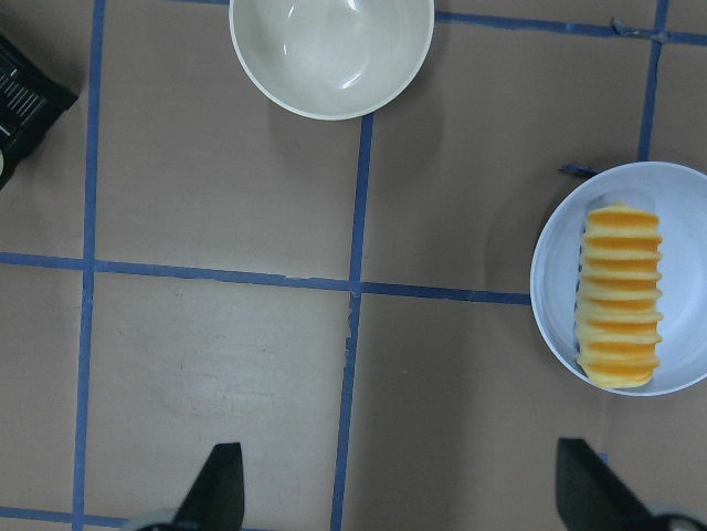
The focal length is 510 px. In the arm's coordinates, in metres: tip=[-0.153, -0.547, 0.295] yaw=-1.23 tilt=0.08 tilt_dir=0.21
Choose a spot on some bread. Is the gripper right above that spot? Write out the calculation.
Bread: at (616, 318)
Spot straight below the gripper: (369, 319)
Error right in the picture: about 0.198 m
Error up in the picture: about 0.005 m
Picture right, in the arm's axes = (cos(yaw), sin(yaw)) = (cos(-1.23), sin(-1.23)) = (0.334, -0.942)
Picture up, in the arm's axes = (-sin(yaw), cos(yaw)) = (0.942, 0.334)
Move = error right * picture right + error up * picture up = 0.198 * (0.334, -0.942) + 0.005 * (0.942, 0.334) = (0.071, -0.185) m
New position = tip + move = (-0.153, -0.547) + (0.071, -0.185) = (-0.082, -0.732) m
Length of the move = sqrt(0.071^2 + (-0.185)^2) = 0.198 m
Lined up (within 0.02 m)? 0.198 >= 0.02, so no
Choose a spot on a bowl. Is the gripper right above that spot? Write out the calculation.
Bowl: at (329, 60)
Spot straight below the gripper: (369, 319)
Error right in the picture: about -0.031 m
Error up in the picture: about 0.226 m
Picture right, in the arm's axes = (cos(yaw), sin(yaw)) = (cos(-1.23), sin(-1.23)) = (0.334, -0.942)
Picture up, in the arm's axes = (-sin(yaw), cos(yaw)) = (0.942, 0.334)
Move = error right * picture right + error up * picture up = -0.031 * (0.334, -0.942) + 0.226 * (0.942, 0.334) = (0.203, 0.105) m
New position = tip + move = (-0.153, -0.547) + (0.203, 0.105) = (0.050, -0.442) m
Length of the move = sqrt(0.203^2 + 0.105^2) = 0.229 m
Lined up (within 0.02 m)? 0.229 >= 0.02, so no
